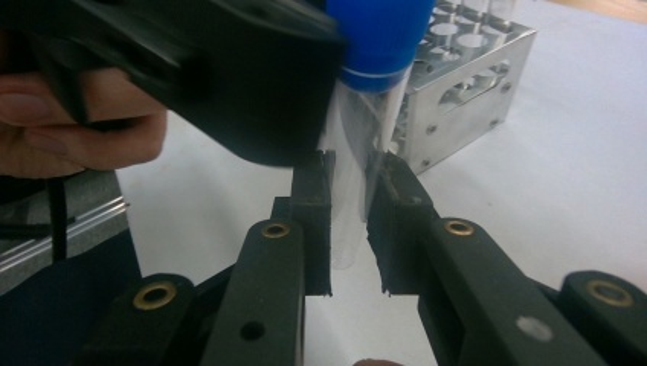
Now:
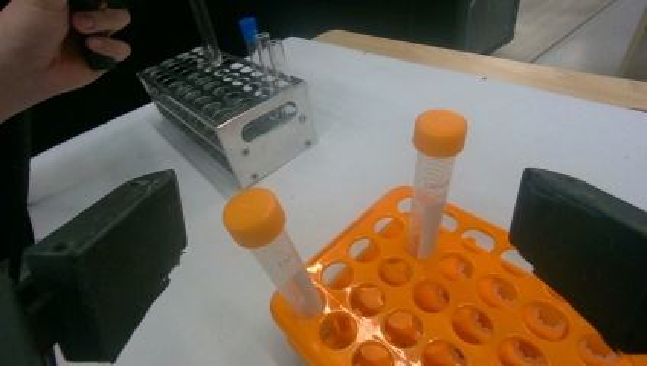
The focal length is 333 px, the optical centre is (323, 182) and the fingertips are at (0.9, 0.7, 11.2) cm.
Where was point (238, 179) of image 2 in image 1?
[409, 165]
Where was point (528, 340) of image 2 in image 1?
out of view
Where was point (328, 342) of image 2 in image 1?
out of view
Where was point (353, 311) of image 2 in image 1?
out of view
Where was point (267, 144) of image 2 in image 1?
[457, 119]
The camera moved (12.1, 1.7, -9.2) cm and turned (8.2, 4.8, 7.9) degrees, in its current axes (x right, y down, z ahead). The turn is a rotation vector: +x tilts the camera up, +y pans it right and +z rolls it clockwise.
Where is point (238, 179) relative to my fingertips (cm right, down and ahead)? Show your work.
Same point in image 1: (409, 165)
Lens distortion: small
Corrected for the turn = (409, 165) rotated by (-8.2, -4.8, -7.9) degrees = (380, 203)
Parallax in x = 380 - 238 = 142 px
Pixels from centre = 380 - 323 = 57 px
Depth = (focal length * move right - pixels from centre * move ahead) / parallax = (333 * 12.1 - 57 * (-9.2)) / 142 = (4029.3 - (-524.4)) / 142 = 4553.7 / 142 = 32.1 cm
Right of the camera = (x - centre x) * depth / focal length = (238 - 323) * 32.1 / 333 = -8.2 cm
Down from the camera = (y - centre y) * depth / focal length = (179 - 182) * 32.1 / 333 = -0.3 cm
From the fingertips = (right, down, depth) - fingertips = (-8.2, -0.3, 32.1) - (0.9, 0.7, 11.2) = (-9.1, -1.0, 20.9) cm
Between the fingers? no
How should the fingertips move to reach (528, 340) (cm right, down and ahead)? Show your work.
Same point in image 1: out of view, so can't triangulate
Depth by eye: about 14.4 cm
Right of the camera: about 9.0 cm
Down from the camera: about 6.9 cm
From the fingertips = (right, down, depth) - fingertips = (9.0, 6.9, 14.4) - (0.9, 0.7, 11.2) = (8.1, 6.2, 3.2) cm
Between the fingers? no
